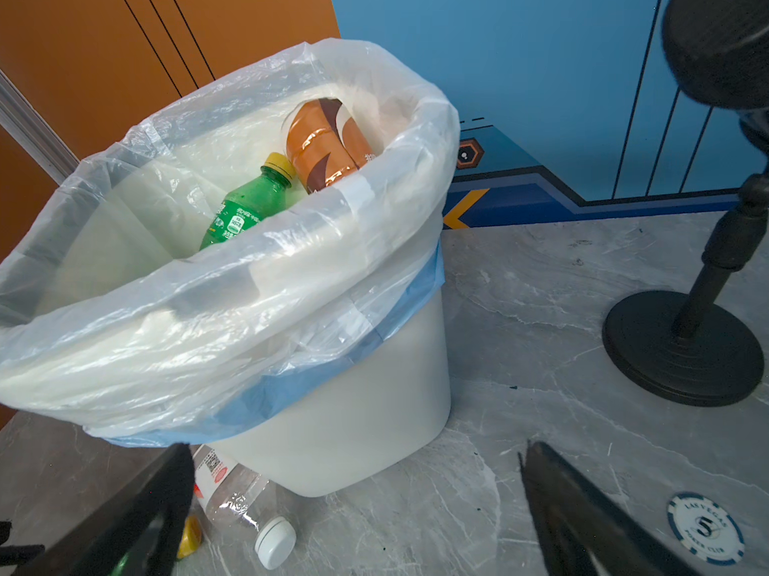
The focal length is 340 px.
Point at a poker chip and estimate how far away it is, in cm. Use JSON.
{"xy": [705, 529], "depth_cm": 24.2}
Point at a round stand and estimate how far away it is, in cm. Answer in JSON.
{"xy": [705, 371], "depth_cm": 29.5}
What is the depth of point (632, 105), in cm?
38.6
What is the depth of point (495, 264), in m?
0.465
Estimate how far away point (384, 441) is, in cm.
28.1
